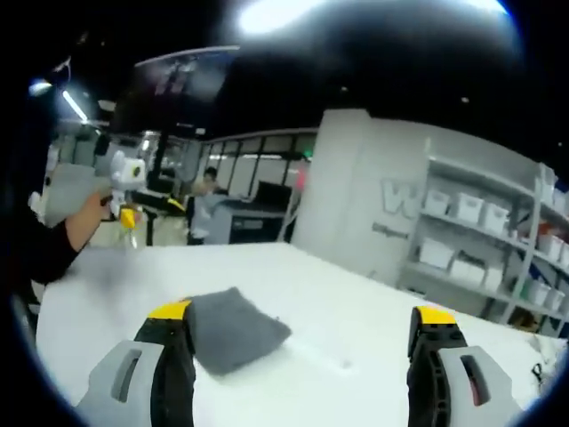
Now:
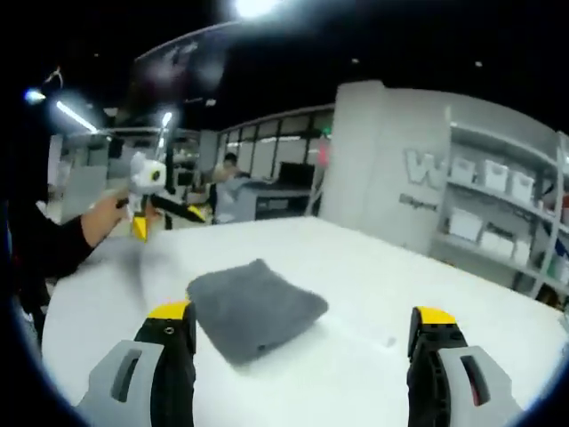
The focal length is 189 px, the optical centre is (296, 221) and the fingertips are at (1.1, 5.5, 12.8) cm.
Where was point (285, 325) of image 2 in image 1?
[256, 346]
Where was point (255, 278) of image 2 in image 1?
[230, 304]
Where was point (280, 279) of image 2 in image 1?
[252, 306]
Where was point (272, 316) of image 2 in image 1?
[245, 338]
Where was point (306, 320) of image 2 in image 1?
[273, 343]
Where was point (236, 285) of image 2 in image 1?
[212, 309]
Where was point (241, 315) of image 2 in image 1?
[218, 336]
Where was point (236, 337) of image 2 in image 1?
[215, 353]
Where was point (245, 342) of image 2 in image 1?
[222, 359]
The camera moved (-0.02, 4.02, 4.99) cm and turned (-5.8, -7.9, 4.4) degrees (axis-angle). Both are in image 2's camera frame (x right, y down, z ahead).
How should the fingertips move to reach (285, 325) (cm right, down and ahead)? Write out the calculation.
In image 1: (256, 346)
Lens distortion: too large to triangulate
Depth by eye ≈ 24.1 cm
Right of the camera ≈ -1.5 cm
Down from the camera ≈ 14.9 cm
Offset = (right, down, depth) - fingertips = (-1.5, 14.9, 24.1) - (1.1, 5.5, 12.8) = (-2.6, 9.4, 11.3) cm
Between the fingers? no
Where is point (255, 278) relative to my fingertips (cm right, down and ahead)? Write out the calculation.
In image 1: (230, 304)
Lens distortion: too large to triangulate
Depth by eye ≈ 32.6 cm
Right of the camera ≈ -7.4 cm
Down from the camera ≈ 10.4 cm
Offset = (right, down, depth) - fingertips = (-7.4, 10.4, 32.6) - (1.1, 5.5, 12.8) = (-8.5, 4.9, 19.8) cm
Between the fingers? no
